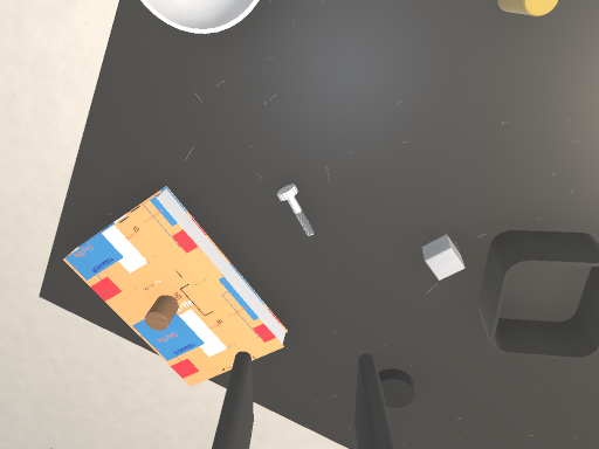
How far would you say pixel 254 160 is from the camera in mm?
407

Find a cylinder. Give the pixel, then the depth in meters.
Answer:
(162, 312), 0.445 meters

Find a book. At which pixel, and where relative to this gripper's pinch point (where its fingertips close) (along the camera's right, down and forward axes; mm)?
(184,274), offset (-122, 10, 343)

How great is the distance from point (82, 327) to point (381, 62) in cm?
176.0

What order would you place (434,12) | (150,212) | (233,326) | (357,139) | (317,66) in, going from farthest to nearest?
(233,326)
(150,212)
(357,139)
(317,66)
(434,12)

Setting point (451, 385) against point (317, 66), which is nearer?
point (317, 66)

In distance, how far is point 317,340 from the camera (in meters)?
0.50

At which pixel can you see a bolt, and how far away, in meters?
[295, 206], 0.408 meters

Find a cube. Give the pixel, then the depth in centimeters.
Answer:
(442, 257), 39.6 centimeters

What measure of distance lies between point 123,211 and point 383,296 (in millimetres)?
289

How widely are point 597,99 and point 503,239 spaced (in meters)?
0.13

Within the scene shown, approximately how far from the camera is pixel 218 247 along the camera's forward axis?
46.0cm

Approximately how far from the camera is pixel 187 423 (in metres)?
1.93

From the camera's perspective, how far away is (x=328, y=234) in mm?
433

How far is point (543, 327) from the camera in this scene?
0.43m

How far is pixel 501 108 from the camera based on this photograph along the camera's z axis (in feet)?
1.16

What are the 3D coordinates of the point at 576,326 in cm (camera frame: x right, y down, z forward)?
(27.0, 10.0, 42.2)

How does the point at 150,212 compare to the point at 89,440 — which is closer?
the point at 150,212

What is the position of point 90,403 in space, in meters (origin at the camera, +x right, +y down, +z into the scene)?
(-0.950, 0.817, 1.965)

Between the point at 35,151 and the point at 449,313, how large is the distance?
4.596 ft

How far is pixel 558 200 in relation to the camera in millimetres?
382
